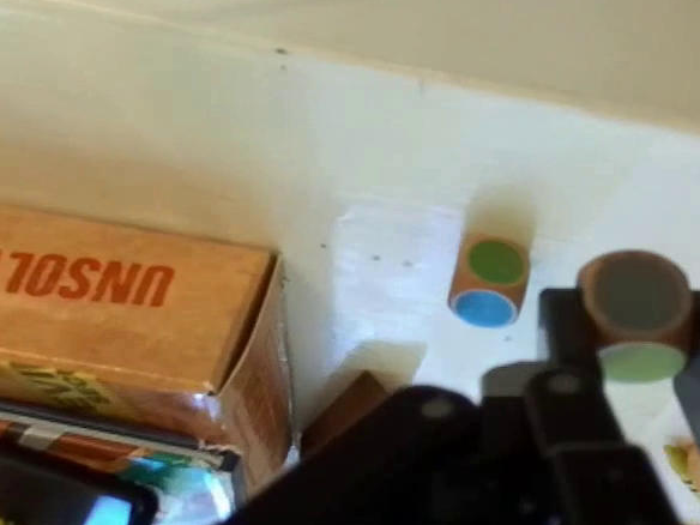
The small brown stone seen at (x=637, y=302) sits one hundred fifty-three millimetres from the camera.
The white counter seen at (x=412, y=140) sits two hundred twenty-six millimetres from the camera.
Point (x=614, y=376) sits one hundred fifty-seven millimetres from the camera.
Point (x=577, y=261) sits two hundred forty-six millimetres from the camera.
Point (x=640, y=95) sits two hundred eight millimetres from the camera.
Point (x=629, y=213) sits two hundred twenty-seven millimetres from the camera.
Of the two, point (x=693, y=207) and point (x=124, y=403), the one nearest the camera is point (x=693, y=207).
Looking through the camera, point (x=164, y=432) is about two hundred sixty-five millimetres away.
